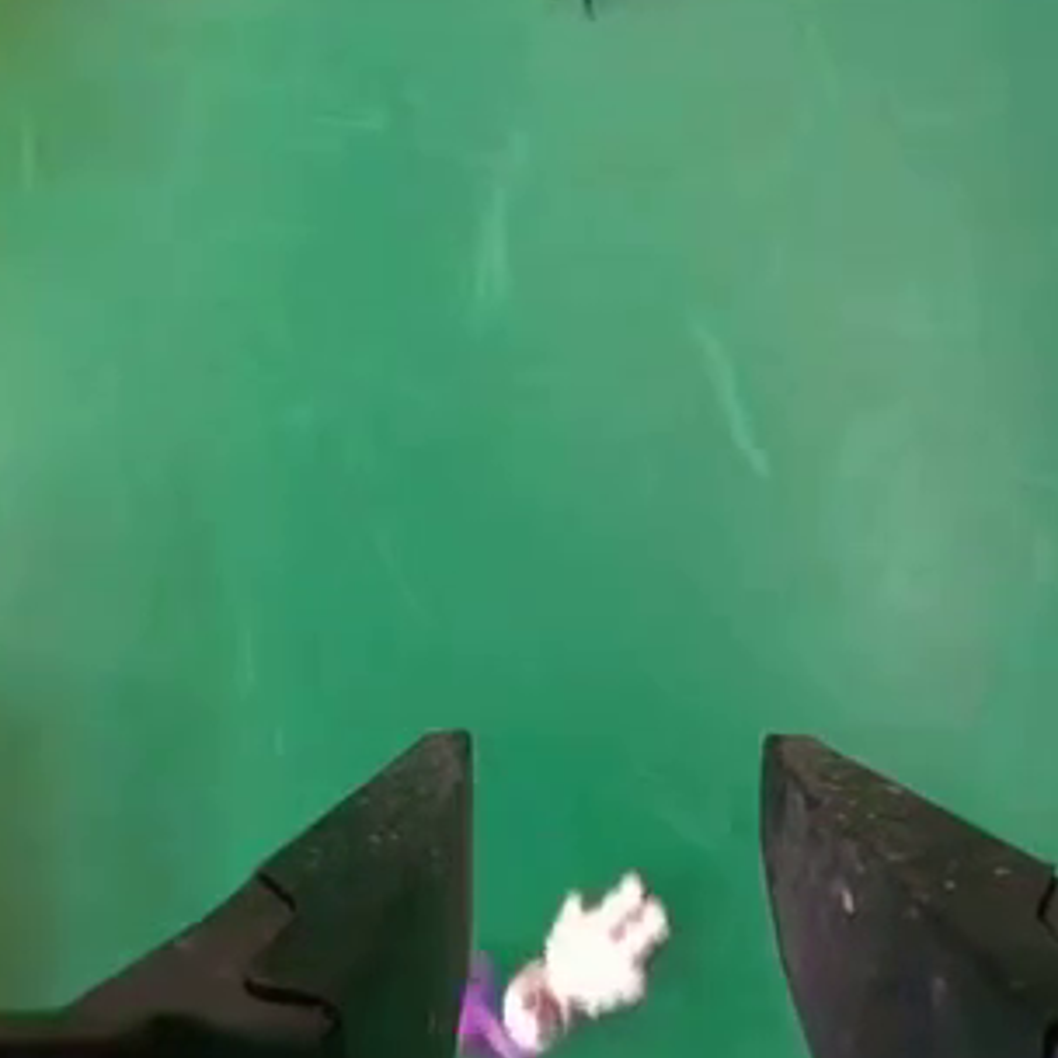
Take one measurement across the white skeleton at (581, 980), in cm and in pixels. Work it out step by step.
Actual size ≈ 3.8 cm
Edges: (533, 1051), (645, 887)
Size in the image = √((645 - 533)² + (1051 - 887)²) = 199 px
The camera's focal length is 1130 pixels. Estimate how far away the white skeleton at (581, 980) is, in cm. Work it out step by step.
Distance from the camera = focal length · actual size / size in the image = 1130 · 3.8 / 199 = 21.6 cm
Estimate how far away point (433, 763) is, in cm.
9.7
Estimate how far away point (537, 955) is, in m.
0.220
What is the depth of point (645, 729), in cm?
22.1
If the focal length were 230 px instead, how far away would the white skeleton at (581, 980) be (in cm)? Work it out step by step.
Distance from the camera = focal length · actual size / size in the image = 230 · 3.8 / 199 = 4.4 cm
